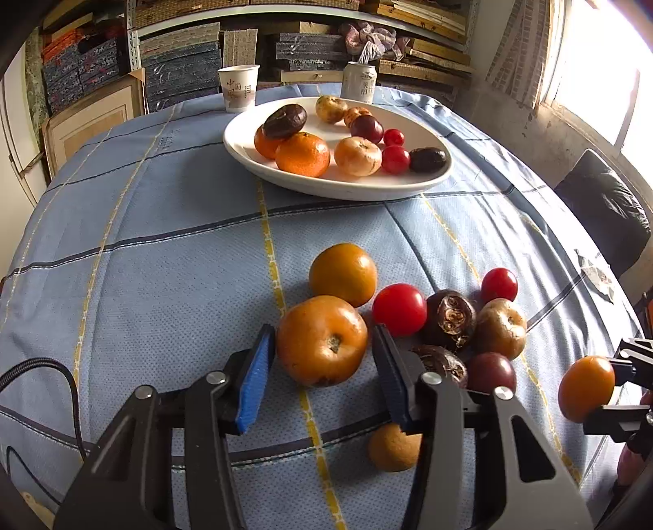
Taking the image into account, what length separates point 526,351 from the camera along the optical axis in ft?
0.45

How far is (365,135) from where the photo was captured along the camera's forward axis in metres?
0.26

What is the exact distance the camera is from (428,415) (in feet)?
0.21

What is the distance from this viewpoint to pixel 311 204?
0.21 m

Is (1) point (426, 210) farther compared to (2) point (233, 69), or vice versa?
(2) point (233, 69)

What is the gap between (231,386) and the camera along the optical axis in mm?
74

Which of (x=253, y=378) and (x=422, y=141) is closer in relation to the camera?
(x=253, y=378)

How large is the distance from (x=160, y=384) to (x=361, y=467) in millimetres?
119

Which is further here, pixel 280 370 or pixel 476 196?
pixel 476 196

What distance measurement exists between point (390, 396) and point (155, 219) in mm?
222

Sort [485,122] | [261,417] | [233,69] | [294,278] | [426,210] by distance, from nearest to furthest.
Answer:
1. [261,417]
2. [294,278]
3. [426,210]
4. [233,69]
5. [485,122]

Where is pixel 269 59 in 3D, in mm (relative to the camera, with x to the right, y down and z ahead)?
(-268, -1059, 921)

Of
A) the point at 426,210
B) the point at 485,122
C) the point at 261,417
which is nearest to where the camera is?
the point at 261,417

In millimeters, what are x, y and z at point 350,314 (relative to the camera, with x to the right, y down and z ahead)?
(13, 21, 114)

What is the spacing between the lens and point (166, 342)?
12.6 centimetres

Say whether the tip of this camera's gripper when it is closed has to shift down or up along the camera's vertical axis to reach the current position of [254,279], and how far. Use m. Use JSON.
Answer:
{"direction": "up", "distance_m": 0.028}

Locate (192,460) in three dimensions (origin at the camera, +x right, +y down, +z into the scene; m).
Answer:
(-0.031, 0.046, 0.041)

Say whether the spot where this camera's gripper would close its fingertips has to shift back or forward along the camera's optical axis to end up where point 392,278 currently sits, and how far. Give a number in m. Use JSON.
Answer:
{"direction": "forward", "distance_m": 0.040}

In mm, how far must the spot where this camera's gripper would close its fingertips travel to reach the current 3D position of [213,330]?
65

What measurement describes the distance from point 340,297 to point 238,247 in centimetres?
8.8

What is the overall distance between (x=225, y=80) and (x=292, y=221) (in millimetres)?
326

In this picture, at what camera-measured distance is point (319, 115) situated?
0.999 feet

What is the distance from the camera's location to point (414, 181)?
22.9 centimetres

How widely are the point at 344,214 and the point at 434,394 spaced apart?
162 millimetres

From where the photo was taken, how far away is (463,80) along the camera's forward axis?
107.5cm

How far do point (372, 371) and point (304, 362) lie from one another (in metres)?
0.05

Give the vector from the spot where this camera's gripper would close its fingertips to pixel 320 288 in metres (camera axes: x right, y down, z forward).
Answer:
(-0.001, -0.024, 0.002)
